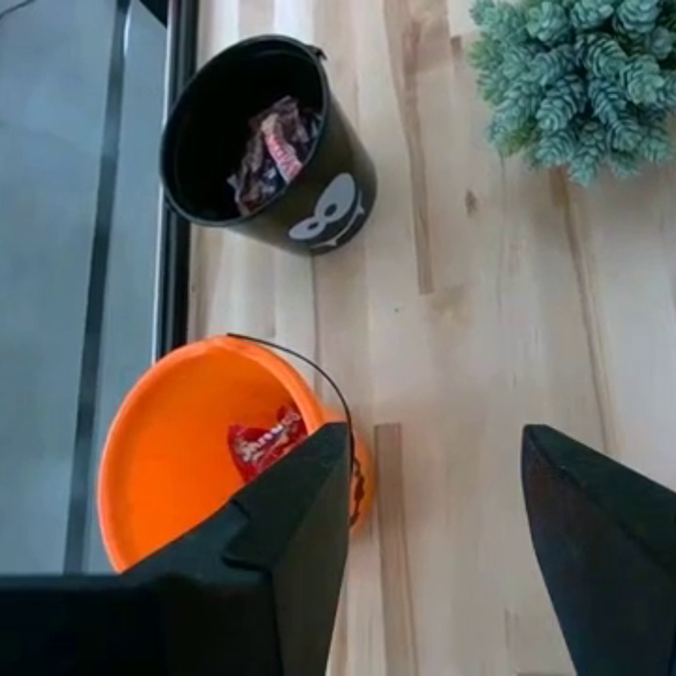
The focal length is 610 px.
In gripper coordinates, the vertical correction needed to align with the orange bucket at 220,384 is 110 mm down.
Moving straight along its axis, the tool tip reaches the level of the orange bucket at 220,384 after 278 mm.
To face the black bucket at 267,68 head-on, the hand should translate 99 mm to the left and 95 mm up.
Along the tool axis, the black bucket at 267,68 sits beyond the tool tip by 407 mm.
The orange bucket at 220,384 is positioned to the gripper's left.
